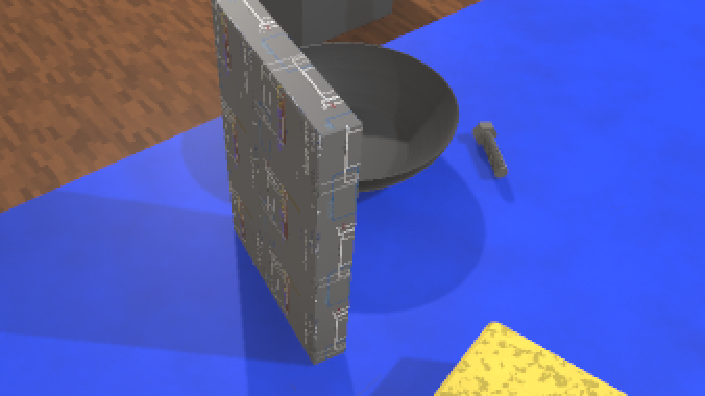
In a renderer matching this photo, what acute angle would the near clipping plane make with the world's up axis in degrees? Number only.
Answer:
44
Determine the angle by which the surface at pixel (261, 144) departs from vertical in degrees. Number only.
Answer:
0
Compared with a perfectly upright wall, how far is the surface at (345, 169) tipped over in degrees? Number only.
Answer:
0
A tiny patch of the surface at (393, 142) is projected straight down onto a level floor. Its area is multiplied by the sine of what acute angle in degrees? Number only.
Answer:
89
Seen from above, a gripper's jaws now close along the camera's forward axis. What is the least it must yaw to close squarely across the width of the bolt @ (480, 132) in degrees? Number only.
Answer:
81
